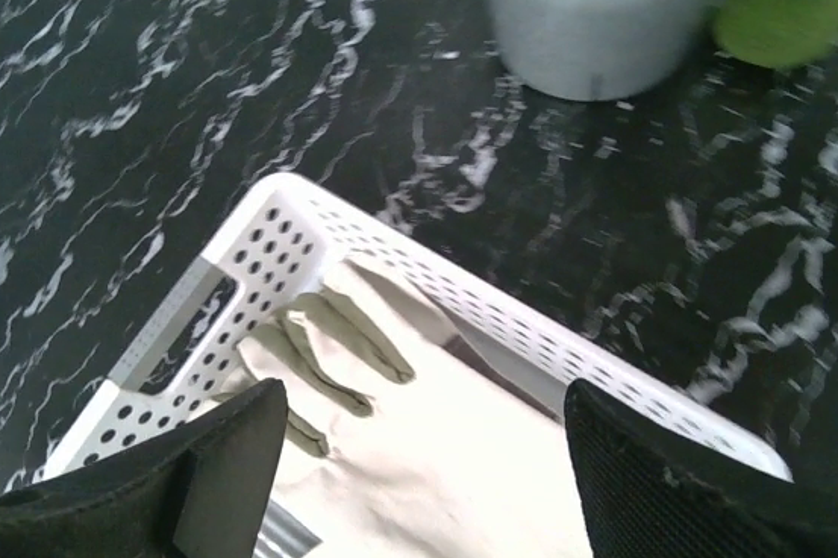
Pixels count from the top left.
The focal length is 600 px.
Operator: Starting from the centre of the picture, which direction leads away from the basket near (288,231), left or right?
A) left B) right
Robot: B
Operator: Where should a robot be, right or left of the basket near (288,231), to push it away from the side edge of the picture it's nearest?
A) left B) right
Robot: A
